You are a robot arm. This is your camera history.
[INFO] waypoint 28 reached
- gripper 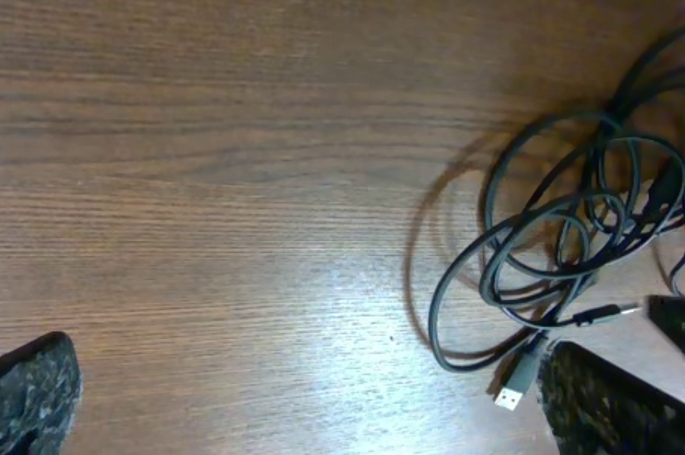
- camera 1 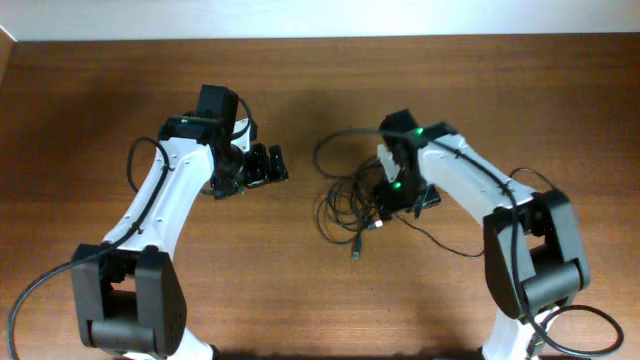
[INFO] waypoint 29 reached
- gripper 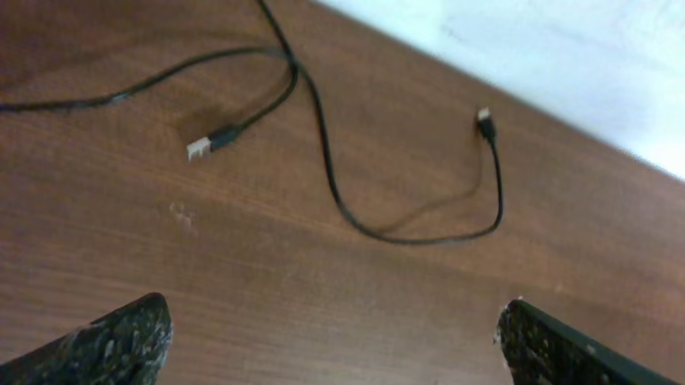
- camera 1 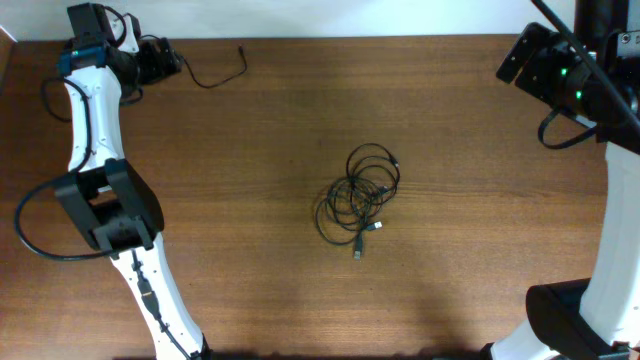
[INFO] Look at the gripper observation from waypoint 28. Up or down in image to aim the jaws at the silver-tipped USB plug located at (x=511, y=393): down
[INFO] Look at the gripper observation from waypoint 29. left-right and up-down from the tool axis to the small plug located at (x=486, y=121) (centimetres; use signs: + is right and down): 11.4, -0.3
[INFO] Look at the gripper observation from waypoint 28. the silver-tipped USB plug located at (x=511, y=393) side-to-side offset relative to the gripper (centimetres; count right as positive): 11.5
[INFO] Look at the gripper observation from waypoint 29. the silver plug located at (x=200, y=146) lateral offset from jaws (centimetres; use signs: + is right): -8.2
